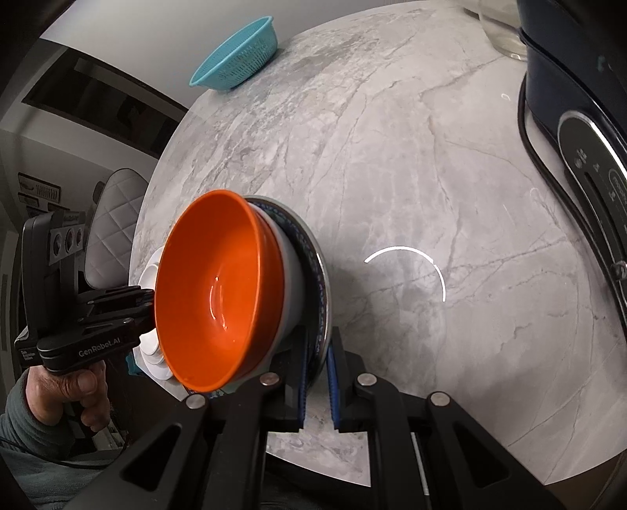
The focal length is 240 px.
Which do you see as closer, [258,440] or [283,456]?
[258,440]

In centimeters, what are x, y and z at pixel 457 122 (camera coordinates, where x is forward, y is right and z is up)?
(16.1, 13.2, 13.7)

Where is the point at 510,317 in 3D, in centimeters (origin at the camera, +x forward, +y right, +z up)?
(12.3, 13.5, -3.1)

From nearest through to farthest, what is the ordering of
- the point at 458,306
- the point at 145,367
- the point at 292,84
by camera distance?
the point at 458,306 < the point at 292,84 < the point at 145,367

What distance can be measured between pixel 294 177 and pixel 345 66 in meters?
0.198

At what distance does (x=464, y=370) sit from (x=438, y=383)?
21 millimetres

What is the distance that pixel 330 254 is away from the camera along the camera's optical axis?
20.4cm

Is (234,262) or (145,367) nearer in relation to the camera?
(234,262)

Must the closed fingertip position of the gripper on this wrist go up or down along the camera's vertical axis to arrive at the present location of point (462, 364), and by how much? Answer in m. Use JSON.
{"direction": "down", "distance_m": 0.028}

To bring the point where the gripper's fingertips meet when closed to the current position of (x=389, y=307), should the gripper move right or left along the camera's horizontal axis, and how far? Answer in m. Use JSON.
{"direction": "right", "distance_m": 0.054}

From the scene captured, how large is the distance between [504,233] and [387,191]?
3.99 inches

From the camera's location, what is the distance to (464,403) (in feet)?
0.417

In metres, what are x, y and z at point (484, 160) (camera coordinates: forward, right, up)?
(0.146, 0.139, 0.091)

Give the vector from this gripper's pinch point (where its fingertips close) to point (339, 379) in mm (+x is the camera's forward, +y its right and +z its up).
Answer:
(-48, 8, -3)

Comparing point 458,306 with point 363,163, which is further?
point 363,163

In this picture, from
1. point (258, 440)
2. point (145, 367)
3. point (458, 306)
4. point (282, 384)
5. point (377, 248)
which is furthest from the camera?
point (145, 367)

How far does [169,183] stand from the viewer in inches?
17.23

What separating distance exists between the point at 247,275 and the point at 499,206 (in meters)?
0.188

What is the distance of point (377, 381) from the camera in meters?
0.077

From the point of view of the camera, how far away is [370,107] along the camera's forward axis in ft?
0.694

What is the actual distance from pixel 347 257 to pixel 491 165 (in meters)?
0.150

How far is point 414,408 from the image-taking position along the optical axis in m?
0.069

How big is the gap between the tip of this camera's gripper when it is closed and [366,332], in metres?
0.061

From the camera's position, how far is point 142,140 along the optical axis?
7.494ft

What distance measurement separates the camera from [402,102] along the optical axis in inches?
7.60

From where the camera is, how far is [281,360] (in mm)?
95

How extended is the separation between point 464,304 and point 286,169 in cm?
22.2
